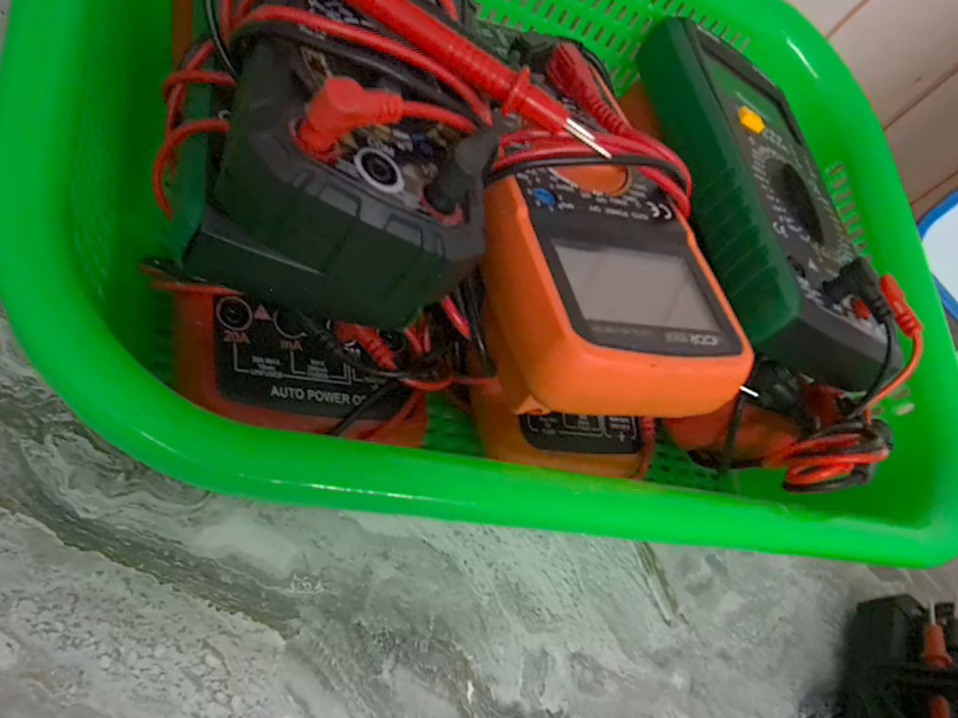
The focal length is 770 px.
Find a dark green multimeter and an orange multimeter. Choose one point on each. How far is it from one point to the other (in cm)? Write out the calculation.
Dark green multimeter: at (763, 214), depth ≈ 28.1 cm
Orange multimeter: at (611, 324), depth ≈ 22.9 cm
Difference across the image ≈ 8.2 cm
Depth difference = 28.1 - 22.9 = 5.2 cm
Distance = √(difference across the image² + depth difference²) = √(8.2² + 5.2²) = 9.7 cm
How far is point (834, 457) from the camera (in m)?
0.26
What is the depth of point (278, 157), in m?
0.17
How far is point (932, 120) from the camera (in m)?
0.47
